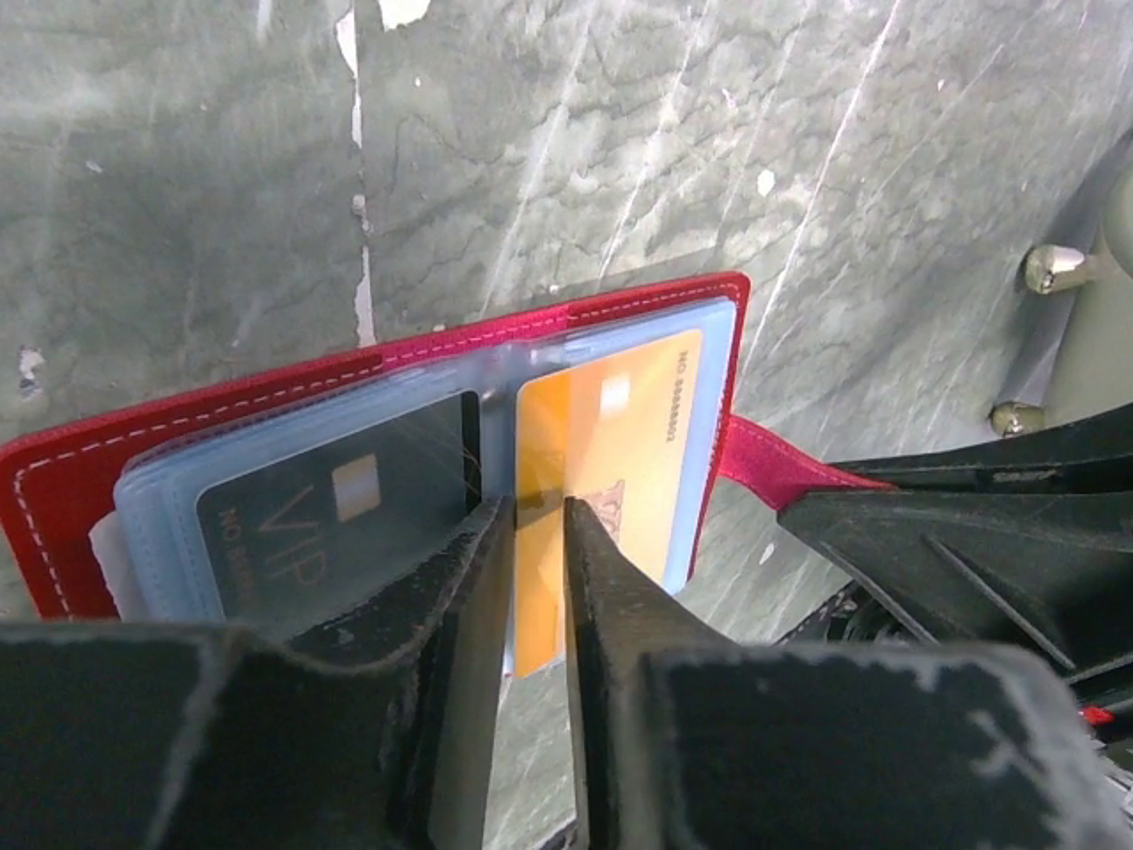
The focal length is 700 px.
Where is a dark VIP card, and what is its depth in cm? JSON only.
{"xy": [308, 532], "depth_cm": 11.2}
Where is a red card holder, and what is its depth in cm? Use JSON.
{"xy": [61, 473], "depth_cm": 9.3}
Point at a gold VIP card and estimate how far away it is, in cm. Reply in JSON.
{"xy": [604, 424], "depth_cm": 15.3}
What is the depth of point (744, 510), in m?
0.26
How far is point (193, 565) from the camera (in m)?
0.10
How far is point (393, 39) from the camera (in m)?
0.10
